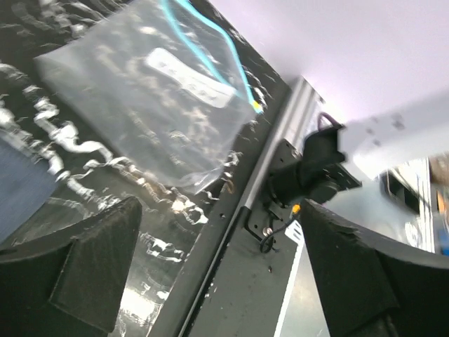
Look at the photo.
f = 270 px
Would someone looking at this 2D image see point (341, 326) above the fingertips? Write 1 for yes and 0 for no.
0

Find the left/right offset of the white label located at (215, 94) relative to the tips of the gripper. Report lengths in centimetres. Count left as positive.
1.4

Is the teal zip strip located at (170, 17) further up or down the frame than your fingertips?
up

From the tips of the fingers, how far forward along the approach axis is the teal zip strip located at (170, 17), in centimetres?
41.4

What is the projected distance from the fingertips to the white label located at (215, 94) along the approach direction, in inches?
10.5

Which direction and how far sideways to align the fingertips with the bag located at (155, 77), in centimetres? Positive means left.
10.3

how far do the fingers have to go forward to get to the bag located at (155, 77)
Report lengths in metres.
0.282

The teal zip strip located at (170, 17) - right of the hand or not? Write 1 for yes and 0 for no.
0

